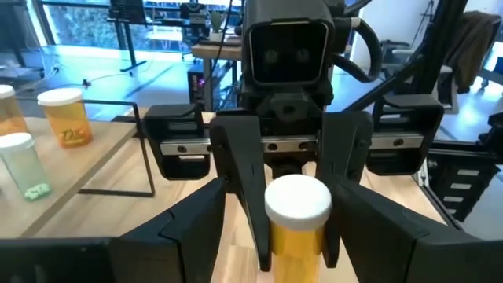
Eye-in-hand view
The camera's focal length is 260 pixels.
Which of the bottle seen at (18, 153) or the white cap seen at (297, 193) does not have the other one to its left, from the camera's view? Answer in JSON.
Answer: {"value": "the bottle"}
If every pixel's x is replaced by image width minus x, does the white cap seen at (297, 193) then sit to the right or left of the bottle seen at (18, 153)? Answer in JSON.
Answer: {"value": "left"}
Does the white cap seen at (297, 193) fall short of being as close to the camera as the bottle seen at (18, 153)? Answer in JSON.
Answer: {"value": "no"}
